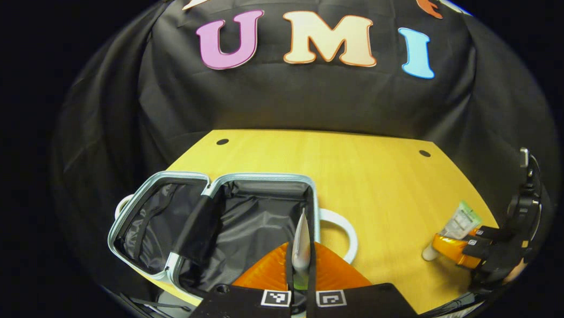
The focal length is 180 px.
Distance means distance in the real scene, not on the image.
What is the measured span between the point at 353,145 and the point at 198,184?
21.07 inches

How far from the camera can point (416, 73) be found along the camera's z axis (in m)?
0.433

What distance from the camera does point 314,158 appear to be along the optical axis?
545mm

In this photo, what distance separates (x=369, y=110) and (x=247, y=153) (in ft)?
1.654

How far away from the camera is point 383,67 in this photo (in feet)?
1.558

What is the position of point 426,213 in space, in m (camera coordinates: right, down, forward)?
(0.357, 0.149, 0.296)

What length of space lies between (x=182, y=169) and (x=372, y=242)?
620 mm

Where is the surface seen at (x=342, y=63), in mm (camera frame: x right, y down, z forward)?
(199, -395, 505)

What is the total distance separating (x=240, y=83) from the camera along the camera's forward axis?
2.000ft

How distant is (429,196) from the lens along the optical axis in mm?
339

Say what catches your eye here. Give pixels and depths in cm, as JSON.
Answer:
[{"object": "pale curved handle", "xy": [352, 241], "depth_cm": 23.3}, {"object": "pale blue suitcase", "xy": [213, 228], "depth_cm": 30.2}, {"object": "slim tube", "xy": [300, 240], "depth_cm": 10.4}]

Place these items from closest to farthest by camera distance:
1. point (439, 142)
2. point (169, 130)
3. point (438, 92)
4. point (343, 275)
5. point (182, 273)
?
point (343, 275) < point (182, 273) < point (438, 92) < point (439, 142) < point (169, 130)

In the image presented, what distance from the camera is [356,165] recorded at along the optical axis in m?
0.497

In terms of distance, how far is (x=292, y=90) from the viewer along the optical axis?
605 millimetres

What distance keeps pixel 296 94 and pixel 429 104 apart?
1.875 feet

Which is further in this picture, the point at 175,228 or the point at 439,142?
the point at 439,142

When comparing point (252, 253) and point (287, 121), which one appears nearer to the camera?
point (252, 253)

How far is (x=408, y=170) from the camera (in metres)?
0.450
